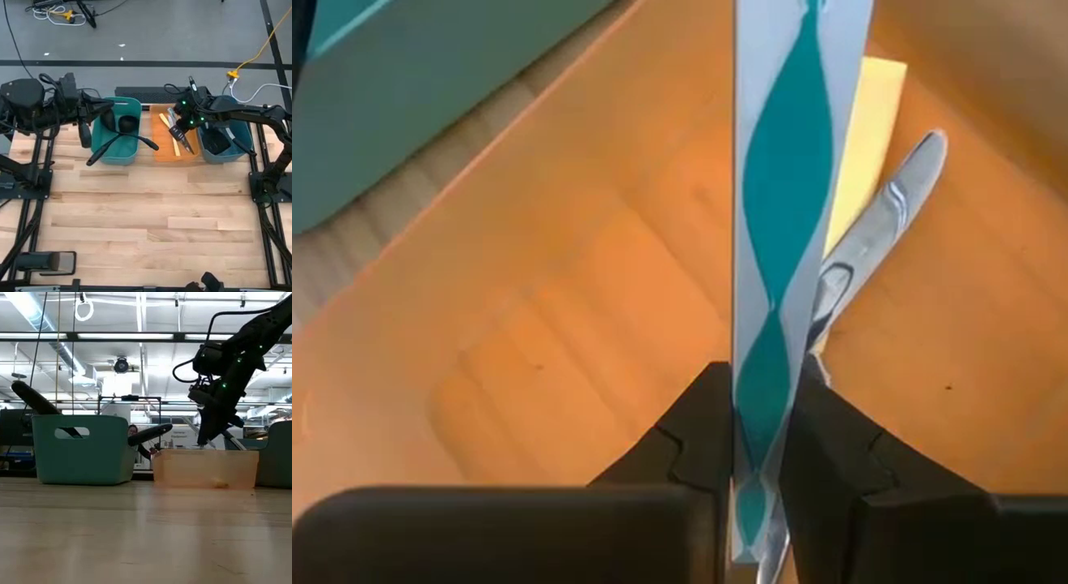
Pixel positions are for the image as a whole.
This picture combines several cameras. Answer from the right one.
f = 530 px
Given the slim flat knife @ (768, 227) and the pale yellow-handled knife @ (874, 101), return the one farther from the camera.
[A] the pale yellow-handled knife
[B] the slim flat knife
A

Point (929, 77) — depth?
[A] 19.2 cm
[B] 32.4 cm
A

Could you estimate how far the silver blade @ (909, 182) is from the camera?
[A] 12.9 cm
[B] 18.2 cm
B

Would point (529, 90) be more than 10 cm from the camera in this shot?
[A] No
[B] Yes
B

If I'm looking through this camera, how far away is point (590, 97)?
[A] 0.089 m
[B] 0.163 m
B

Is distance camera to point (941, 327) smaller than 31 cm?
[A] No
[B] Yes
B

